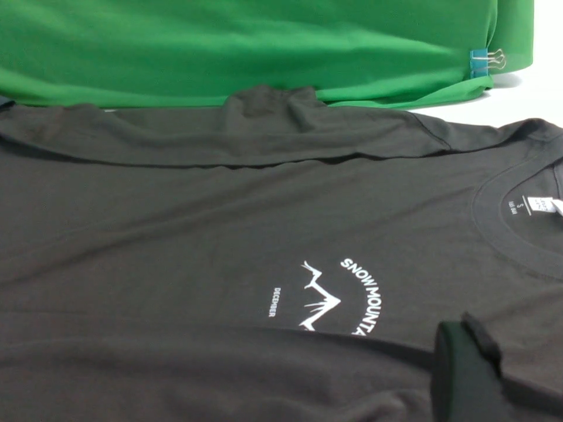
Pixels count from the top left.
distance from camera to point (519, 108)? ~23.0 in
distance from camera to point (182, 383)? ~12.6 in
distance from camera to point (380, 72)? ~25.2 in
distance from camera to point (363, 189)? ~18.9 in
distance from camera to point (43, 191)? ~21.3 in
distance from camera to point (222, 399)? ~12.1 in
